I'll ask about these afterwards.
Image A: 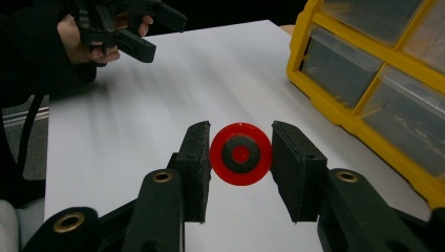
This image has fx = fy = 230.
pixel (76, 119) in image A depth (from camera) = 313 millimeters
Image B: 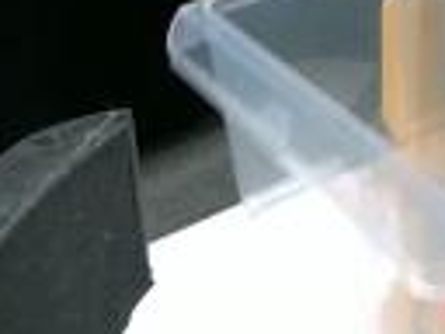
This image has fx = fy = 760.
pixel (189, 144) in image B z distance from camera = 1817 millimeters
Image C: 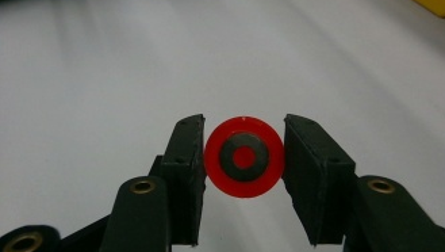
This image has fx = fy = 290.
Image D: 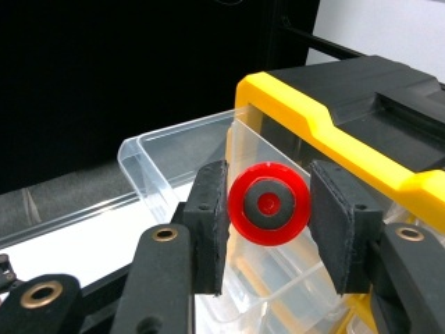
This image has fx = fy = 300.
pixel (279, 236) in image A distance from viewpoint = 218 millimeters
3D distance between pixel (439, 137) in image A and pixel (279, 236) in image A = 191 millimeters
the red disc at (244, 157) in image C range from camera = 90 millimeters
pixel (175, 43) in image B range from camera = 210 millimeters
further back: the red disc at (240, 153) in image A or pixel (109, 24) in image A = Pixel (109, 24) in image A
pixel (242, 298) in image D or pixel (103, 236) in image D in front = Pixel (242, 298) in image D
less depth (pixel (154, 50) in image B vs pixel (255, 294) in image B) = Pixel (255, 294) in image B
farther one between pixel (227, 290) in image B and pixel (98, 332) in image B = Pixel (227, 290) in image B
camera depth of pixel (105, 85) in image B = 1610 millimeters
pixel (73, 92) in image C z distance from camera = 213 millimeters
